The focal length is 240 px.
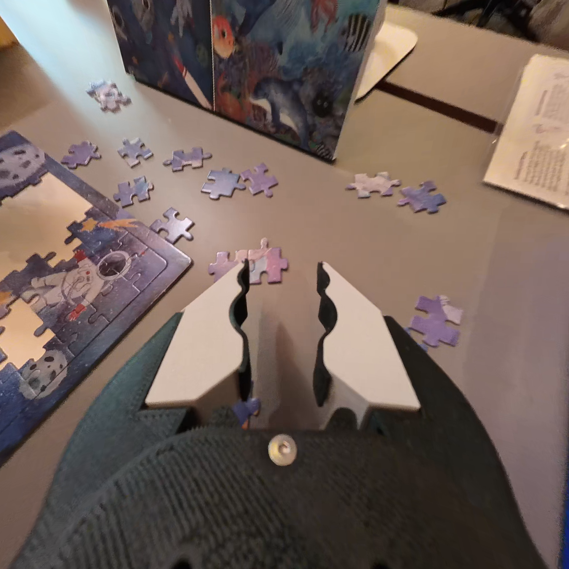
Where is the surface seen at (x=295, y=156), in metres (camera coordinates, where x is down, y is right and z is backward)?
(-0.131, 0.011, -0.243)

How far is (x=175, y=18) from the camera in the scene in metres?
0.234

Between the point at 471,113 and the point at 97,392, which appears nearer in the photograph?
the point at 97,392

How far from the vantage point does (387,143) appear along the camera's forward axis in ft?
0.793

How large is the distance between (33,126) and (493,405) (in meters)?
0.519

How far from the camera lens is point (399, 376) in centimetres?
6.9

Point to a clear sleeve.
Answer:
(532, 135)

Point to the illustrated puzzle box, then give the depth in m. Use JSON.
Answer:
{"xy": [277, 77], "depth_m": 0.216}

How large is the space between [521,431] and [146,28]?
477mm

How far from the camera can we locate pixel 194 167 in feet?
0.797

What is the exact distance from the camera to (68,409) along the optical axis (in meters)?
0.163

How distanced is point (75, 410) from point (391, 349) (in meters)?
0.206

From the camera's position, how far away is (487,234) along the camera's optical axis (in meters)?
0.196

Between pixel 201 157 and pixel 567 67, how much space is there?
417 millimetres

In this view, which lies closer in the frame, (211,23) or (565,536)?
(565,536)

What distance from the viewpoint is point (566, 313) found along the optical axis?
168 millimetres

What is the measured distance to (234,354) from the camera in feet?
0.247

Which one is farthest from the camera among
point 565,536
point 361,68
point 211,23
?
point 211,23

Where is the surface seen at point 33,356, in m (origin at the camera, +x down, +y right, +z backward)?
(0.054, -0.187, -0.177)
